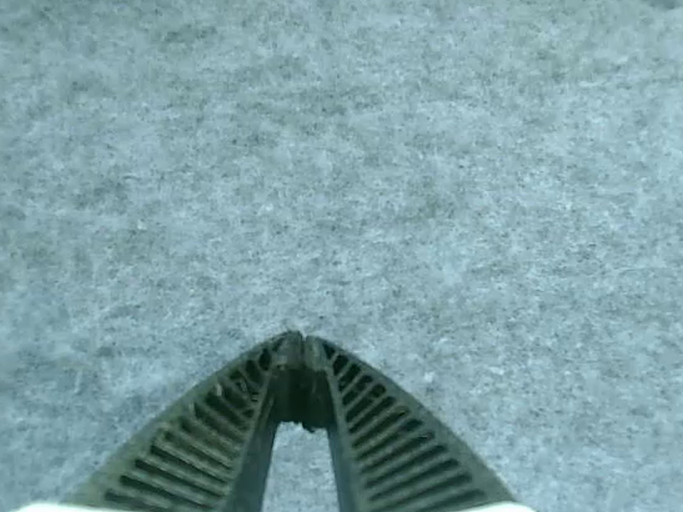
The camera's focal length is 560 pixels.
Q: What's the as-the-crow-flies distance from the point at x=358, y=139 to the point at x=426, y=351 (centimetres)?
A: about 7.1 centimetres
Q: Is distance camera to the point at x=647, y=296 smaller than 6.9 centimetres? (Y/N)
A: N
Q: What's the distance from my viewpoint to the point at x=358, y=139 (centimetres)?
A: about 18.2 centimetres
